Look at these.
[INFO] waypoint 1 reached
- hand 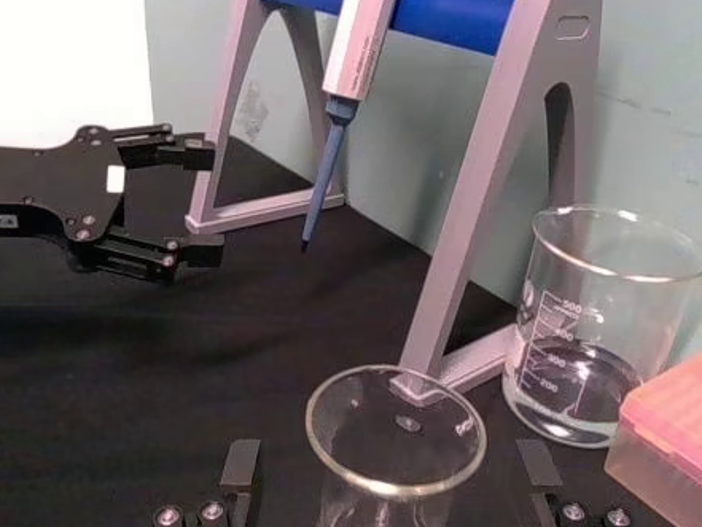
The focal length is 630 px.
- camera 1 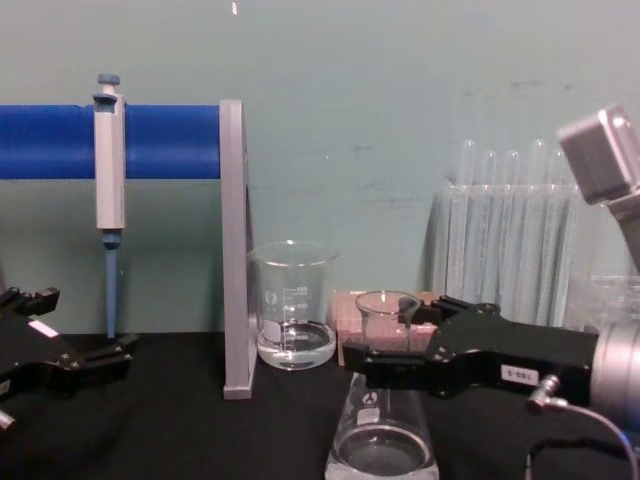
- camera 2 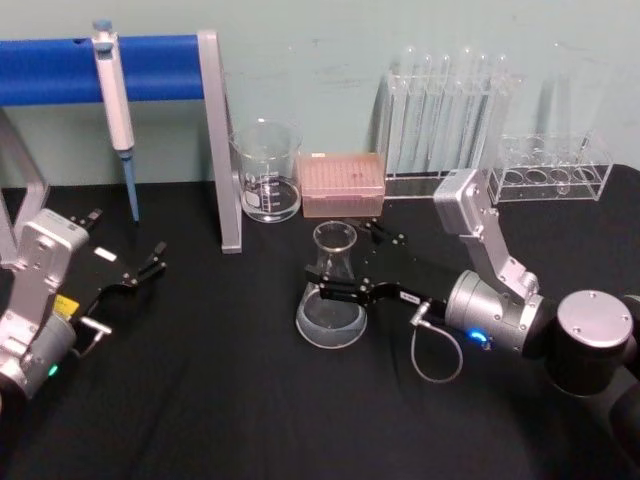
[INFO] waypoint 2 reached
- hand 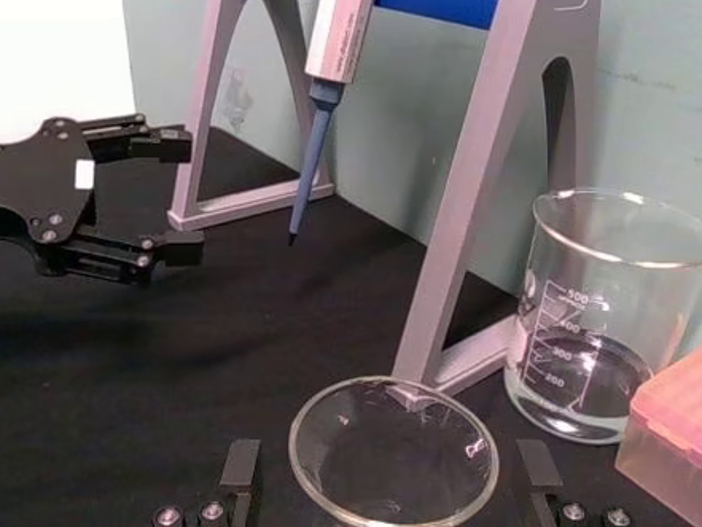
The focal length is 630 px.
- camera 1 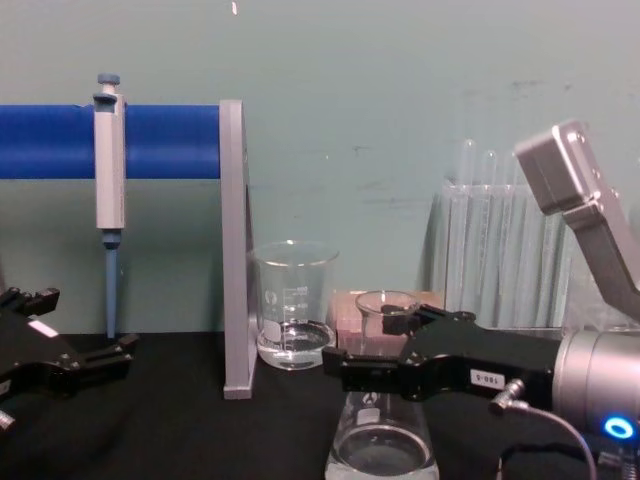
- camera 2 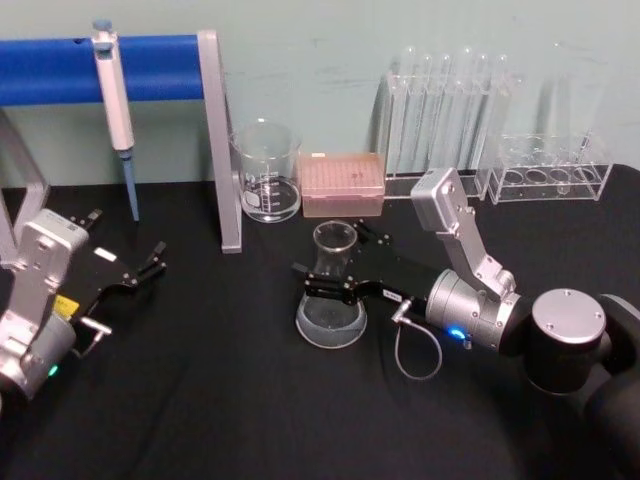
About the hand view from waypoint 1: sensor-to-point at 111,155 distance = 34.5 cm
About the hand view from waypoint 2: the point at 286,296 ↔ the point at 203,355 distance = 8.7 cm
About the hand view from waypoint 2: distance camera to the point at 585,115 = 34.3 cm
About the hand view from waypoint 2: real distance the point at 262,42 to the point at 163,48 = 27.7 cm
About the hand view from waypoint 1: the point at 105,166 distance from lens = 33.8 cm
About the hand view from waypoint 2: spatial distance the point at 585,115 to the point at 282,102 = 40.0 cm
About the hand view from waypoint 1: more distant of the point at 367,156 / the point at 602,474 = the point at 367,156
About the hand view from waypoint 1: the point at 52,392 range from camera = 36.8 cm
